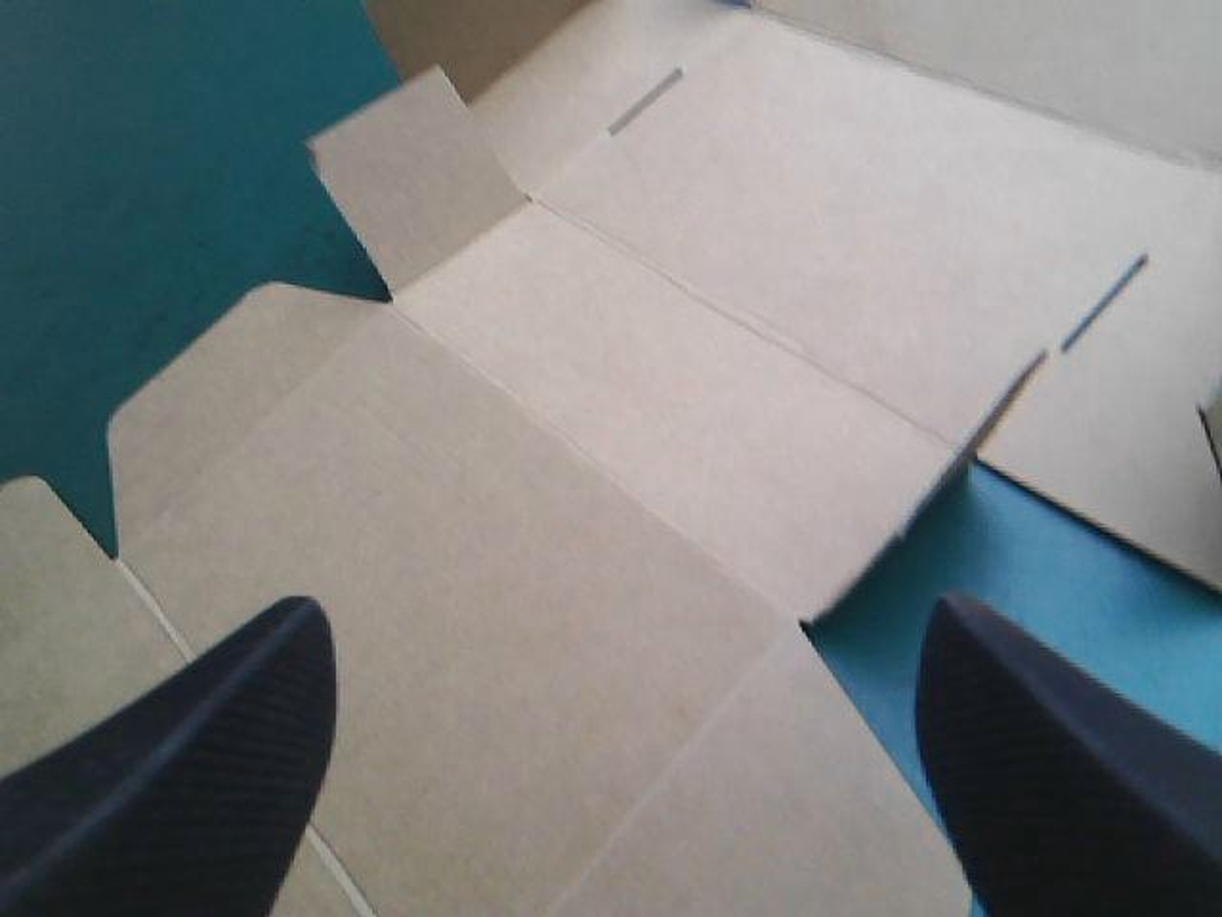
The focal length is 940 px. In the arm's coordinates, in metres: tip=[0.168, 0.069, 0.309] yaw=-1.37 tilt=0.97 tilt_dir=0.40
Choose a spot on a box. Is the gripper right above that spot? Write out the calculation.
Box: at (669, 440)
Spot straight below the gripper: (798, 887)
Offset right in the picture ~ -0.038 m
Offset up in the picture ~ 0.173 m
Picture right, in the arm's axes = (cos(yaw), sin(yaw)) = (cos(-1.37), sin(-1.37)) = (0.199, -0.980)
Picture up, in the arm's axes = (-sin(yaw), cos(yaw)) = (0.980, 0.199)
Move = offset right * picture right + offset up * picture up = -0.038 * (0.199, -0.980) + 0.173 * (0.980, 0.199) = (0.162, 0.072) m
Target = tip + move = (0.168, 0.069) + (0.162, 0.072) = (0.330, 0.141) m
Length of the move = sqrt(0.162**2 + 0.072**2) = 0.177 m
Lined up (within 0.02 m)? 0.177 >= 0.02, so no
